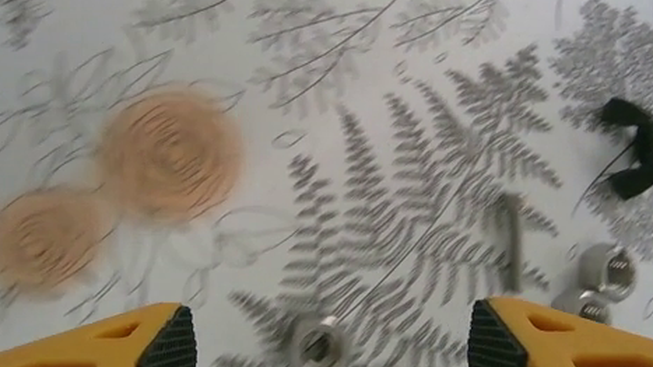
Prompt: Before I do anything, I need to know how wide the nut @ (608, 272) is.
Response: 2.1 cm

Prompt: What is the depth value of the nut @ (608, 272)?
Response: 20.0 cm

